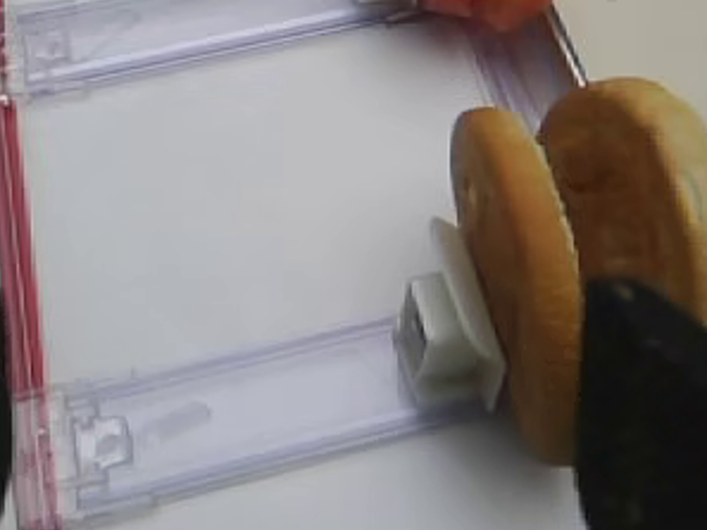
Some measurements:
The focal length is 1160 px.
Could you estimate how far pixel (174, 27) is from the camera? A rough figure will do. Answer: Close to 399 millimeters.
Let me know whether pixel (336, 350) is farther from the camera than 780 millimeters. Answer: nope
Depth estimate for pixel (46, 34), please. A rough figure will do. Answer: Somewhere near 397 millimeters.
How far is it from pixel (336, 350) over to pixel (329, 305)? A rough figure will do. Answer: It comes to 14 millimeters.
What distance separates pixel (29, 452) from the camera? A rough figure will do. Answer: 335 millimeters from the camera.
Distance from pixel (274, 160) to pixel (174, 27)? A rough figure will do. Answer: Somewhere around 65 millimeters.
